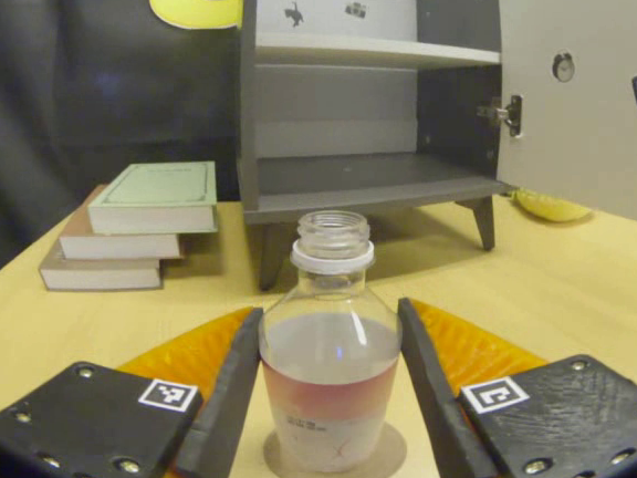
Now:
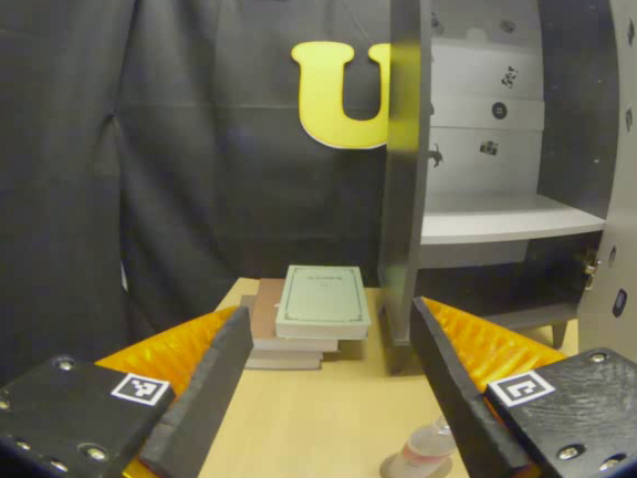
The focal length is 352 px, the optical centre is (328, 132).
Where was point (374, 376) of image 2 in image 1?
[238, 294]
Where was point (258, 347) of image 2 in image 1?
[72, 255]
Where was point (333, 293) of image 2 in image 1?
[176, 180]
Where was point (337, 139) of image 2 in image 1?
[188, 20]
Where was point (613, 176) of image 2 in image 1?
[498, 5]
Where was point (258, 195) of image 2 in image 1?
[100, 93]
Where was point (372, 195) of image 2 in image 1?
[228, 78]
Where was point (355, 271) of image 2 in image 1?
[209, 164]
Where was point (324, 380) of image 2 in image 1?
[167, 302]
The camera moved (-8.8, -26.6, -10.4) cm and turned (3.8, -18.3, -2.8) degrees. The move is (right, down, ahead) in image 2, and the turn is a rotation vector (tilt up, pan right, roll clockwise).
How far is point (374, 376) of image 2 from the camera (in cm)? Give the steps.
Same point in image 1: (238, 294)
Lens distortion: too large to triangulate
Estimated depth ≈ 51.5 cm
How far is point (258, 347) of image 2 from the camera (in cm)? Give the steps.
Same point in image 1: (72, 255)
Lens distortion: too large to triangulate
Estimated depth ≈ 54.7 cm
